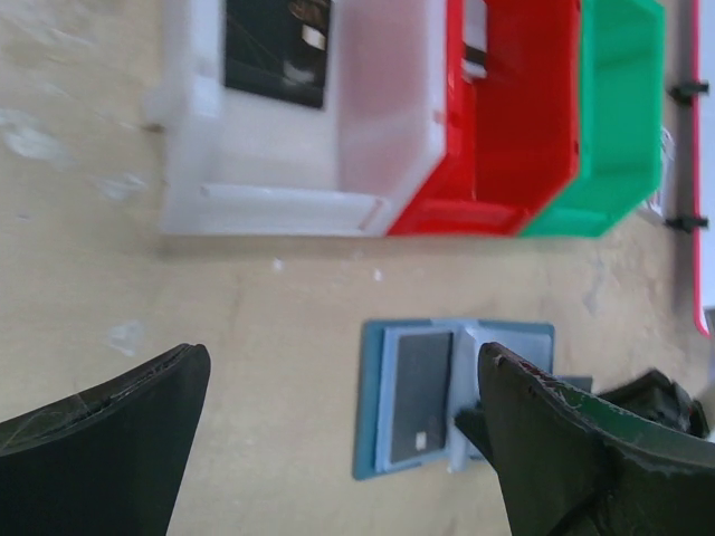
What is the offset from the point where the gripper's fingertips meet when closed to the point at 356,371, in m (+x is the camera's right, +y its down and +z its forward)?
(0.005, 0.039, 0.156)

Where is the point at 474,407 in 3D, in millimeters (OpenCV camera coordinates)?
(85, 101, 345)

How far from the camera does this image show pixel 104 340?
0.219 metres

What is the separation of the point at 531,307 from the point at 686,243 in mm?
336

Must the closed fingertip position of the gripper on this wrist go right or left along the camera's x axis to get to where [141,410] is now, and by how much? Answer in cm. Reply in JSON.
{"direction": "left", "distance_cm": 4.1}

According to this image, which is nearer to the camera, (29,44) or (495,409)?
(495,409)

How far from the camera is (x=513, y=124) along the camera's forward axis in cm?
33.0

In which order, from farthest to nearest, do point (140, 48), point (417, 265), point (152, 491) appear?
1. point (417, 265)
2. point (140, 48)
3. point (152, 491)

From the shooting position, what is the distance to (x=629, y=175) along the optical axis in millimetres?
381

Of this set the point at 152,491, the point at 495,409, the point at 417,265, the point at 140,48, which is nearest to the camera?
the point at 152,491

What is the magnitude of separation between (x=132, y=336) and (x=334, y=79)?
179 millimetres

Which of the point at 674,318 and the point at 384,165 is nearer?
the point at 384,165

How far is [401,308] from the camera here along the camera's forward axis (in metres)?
0.324

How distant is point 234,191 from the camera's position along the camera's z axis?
0.205 m

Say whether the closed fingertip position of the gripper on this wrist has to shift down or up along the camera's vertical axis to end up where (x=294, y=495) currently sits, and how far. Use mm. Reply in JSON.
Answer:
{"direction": "down", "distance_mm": 108}

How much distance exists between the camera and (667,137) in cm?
53.6

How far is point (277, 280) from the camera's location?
26.9 cm

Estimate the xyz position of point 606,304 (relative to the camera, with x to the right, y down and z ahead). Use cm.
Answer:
(25.7, 3.7, 48.8)

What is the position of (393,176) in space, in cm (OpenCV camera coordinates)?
(1.9, -4.7, 24.7)

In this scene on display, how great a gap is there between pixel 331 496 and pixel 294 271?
143 millimetres

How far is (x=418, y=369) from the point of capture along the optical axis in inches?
12.73

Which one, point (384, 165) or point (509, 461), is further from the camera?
point (384, 165)

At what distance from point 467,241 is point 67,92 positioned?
0.263 metres

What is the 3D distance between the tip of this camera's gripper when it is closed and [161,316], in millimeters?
124

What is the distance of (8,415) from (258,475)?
0.125 metres

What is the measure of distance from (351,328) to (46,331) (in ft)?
0.526

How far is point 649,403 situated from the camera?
0.239 meters
